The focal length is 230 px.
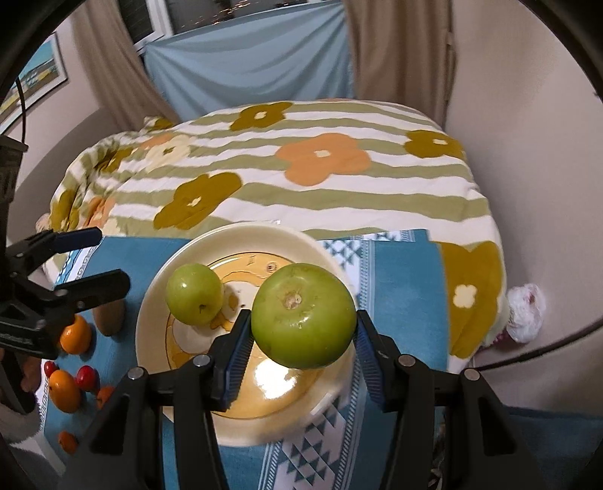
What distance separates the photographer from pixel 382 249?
22.6 cm

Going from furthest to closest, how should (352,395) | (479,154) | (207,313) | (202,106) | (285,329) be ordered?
(202,106), (479,154), (207,313), (352,395), (285,329)

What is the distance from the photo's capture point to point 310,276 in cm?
10.4

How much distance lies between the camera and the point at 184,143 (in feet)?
2.810

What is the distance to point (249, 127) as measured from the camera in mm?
845

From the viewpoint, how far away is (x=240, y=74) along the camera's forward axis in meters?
1.031

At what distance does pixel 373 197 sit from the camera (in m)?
0.531

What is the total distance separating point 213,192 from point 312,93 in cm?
99.6

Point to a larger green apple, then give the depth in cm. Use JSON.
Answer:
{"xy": [303, 326], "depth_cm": 8.9}

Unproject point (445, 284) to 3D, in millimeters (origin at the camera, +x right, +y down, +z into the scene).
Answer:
(138, 25, 191)

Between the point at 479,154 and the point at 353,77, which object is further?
the point at 353,77

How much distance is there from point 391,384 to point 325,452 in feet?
0.430

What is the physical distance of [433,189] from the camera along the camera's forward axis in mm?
504

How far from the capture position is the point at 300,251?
0.214 meters

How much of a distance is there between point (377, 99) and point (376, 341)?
1297mm

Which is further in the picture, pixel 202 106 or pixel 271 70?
pixel 202 106

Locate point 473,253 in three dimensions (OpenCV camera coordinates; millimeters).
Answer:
(357, -10, 384)

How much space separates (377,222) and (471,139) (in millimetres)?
732
